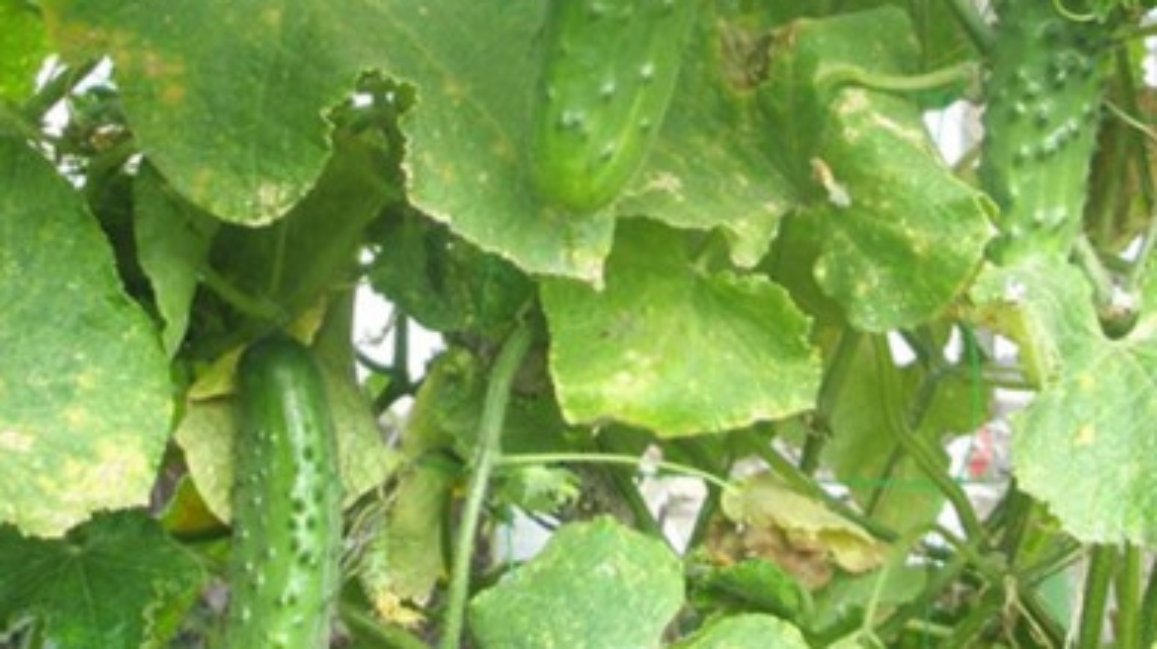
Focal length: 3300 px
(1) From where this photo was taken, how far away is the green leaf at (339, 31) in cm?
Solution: Maybe 101.2cm.
